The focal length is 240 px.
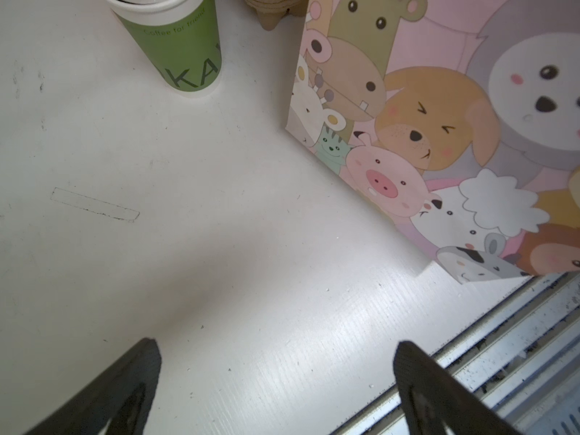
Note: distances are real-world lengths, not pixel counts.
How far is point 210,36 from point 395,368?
0.252 meters

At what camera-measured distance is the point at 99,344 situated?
21.5 centimetres

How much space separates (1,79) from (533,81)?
0.442 meters

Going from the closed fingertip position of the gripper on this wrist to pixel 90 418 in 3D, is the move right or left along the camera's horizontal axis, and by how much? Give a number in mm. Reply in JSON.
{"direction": "left", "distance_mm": 45}

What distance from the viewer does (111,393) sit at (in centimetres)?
6.6

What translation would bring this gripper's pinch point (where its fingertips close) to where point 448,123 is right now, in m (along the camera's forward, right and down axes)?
(0.043, 0.091, -0.099)

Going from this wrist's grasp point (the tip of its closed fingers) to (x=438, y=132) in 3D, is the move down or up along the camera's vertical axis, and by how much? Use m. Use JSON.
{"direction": "up", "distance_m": 0.097}

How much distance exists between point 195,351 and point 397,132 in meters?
0.239

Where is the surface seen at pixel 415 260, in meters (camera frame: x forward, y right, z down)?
(0.254, 0.126, 0.041)

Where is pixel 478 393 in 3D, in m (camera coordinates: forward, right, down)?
(0.240, 0.178, 0.156)

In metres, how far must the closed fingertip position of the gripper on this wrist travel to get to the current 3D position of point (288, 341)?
0.149

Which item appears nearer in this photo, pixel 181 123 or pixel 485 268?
pixel 485 268

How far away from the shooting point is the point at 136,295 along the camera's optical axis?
0.737ft

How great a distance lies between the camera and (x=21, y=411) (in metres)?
0.202

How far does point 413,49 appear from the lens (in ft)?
0.407

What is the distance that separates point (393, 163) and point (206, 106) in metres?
0.199

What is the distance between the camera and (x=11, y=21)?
0.256 metres

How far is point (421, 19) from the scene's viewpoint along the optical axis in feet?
0.372

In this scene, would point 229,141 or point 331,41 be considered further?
point 229,141

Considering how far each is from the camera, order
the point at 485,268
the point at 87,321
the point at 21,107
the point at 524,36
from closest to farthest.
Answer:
1. the point at 524,36
2. the point at 485,268
3. the point at 87,321
4. the point at 21,107

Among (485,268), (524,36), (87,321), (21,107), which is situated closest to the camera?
(524,36)

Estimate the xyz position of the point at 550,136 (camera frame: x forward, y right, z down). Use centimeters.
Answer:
(11.1, 11.2, -3.3)

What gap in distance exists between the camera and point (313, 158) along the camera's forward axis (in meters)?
0.262

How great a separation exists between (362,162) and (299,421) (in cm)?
22.3

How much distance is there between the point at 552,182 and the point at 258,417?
10.21 inches

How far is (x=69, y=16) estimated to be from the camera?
0.863 ft

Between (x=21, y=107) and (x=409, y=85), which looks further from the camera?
(x=21, y=107)
